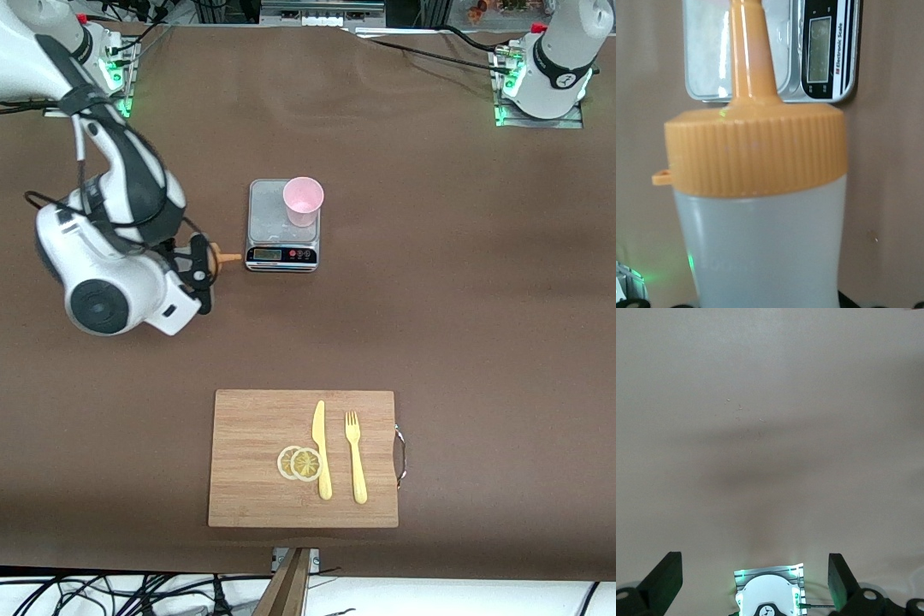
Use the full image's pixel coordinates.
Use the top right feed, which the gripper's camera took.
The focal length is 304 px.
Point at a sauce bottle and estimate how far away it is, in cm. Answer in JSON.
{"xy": [763, 274], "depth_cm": 7.9}
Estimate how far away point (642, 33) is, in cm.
43.4
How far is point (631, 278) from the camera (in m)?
0.545
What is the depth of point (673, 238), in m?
0.456
